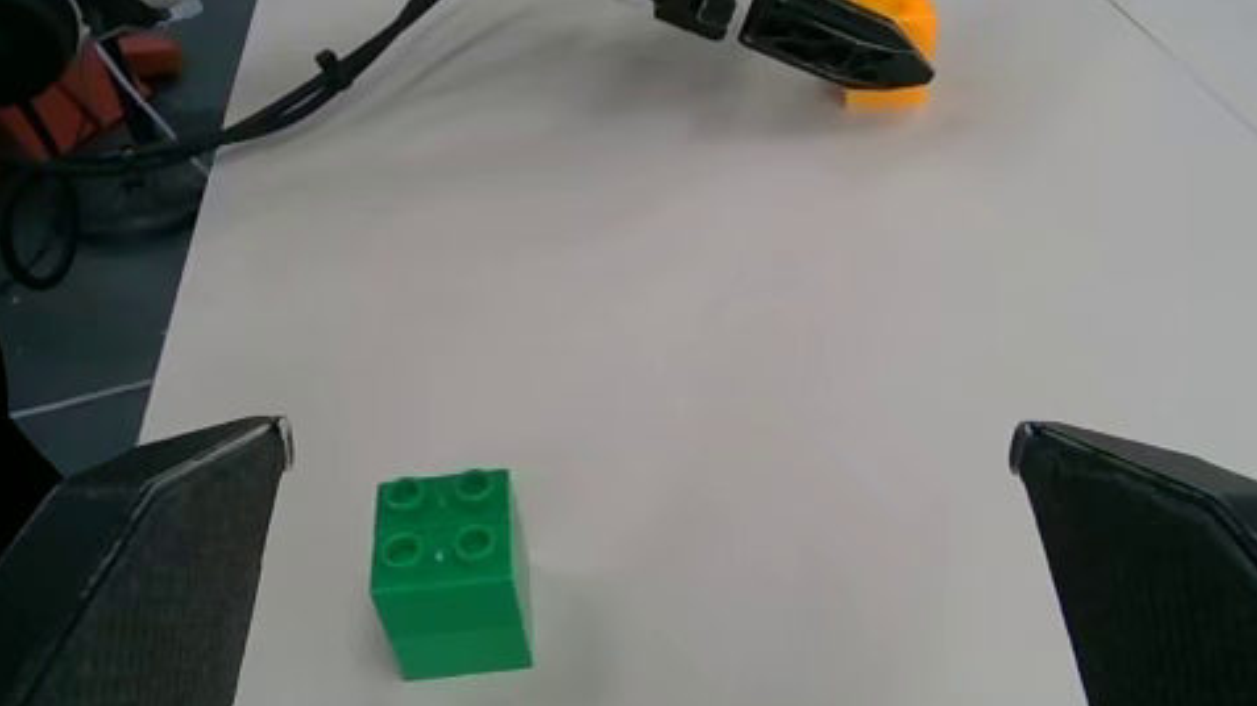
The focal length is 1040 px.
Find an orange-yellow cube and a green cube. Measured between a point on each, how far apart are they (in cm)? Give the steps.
Orange-yellow cube: at (894, 9), depth ≈ 38.5 cm
Green cube: at (454, 572), depth ≈ 21.9 cm
Difference across the image ≈ 22.5 cm
Depth difference = 38.5 - 21.9 = 16.6 cm
Straight-line distance = √(difference across the image² + depth difference²) = √(22.5² + 16.6²) = 28.0 cm
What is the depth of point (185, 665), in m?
0.077
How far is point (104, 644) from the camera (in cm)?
6.4
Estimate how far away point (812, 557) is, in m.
0.257
